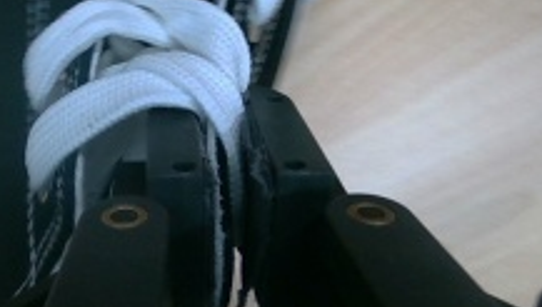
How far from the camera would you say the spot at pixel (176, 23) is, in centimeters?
~12.5 centimeters

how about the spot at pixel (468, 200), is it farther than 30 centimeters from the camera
No

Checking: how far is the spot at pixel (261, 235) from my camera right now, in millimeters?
~89 millimeters

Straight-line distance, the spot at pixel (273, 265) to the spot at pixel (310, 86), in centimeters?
~10.3 centimeters

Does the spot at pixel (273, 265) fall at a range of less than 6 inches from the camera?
Yes

